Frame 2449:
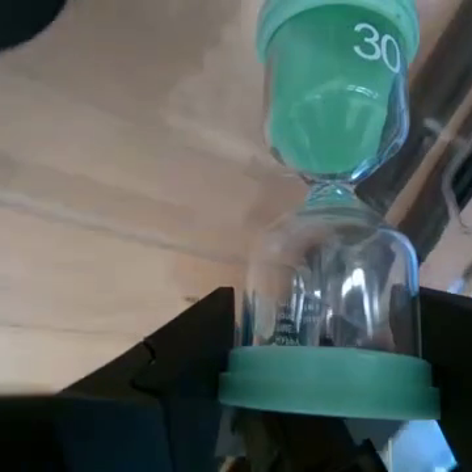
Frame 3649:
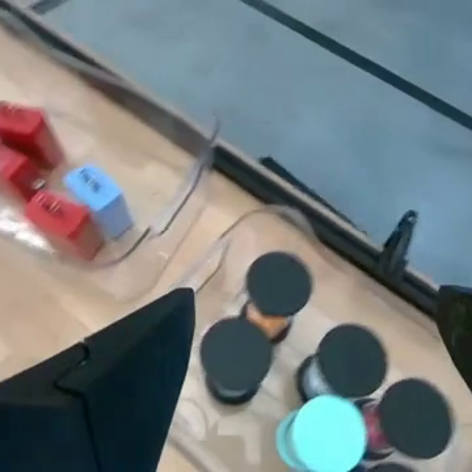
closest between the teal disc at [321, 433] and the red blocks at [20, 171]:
the teal disc
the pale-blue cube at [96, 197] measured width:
2.9 centimeters
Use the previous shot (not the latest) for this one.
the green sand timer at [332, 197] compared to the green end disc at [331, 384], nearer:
the green end disc
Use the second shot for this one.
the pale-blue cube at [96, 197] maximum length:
7.0 centimeters
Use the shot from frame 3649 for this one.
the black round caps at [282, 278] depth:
29.2 centimeters
